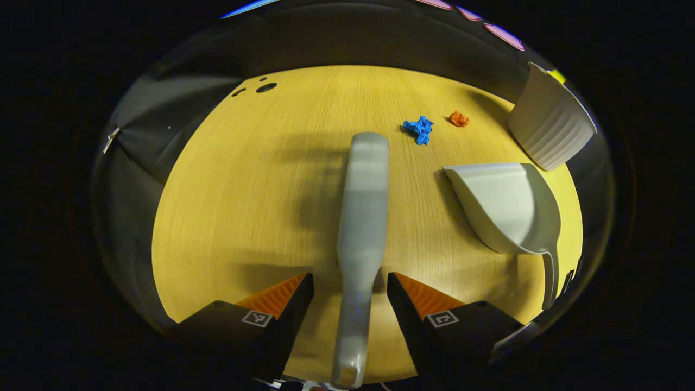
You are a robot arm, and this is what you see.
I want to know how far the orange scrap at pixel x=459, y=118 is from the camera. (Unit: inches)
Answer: It's 8.9 inches away.
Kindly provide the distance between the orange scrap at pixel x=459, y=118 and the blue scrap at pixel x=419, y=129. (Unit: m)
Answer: Around 0.111 meters, point to point.
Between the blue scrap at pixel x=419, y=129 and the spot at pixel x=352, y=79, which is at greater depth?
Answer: The spot at pixel x=352, y=79 is further.
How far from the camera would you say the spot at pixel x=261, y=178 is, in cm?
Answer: Somewhere near 19.5 centimeters.
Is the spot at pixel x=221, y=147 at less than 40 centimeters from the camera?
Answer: Yes.
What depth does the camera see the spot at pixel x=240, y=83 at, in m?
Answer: I'd say 0.346 meters.
